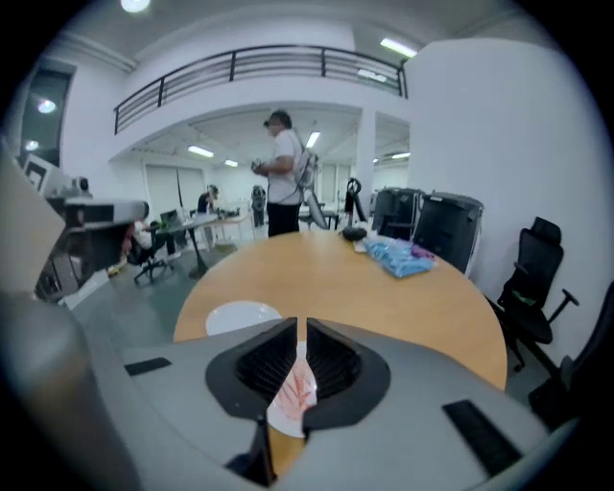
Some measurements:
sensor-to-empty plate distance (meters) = 0.295
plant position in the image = Not visible.
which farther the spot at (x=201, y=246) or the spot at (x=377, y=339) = spot at (x=201, y=246)
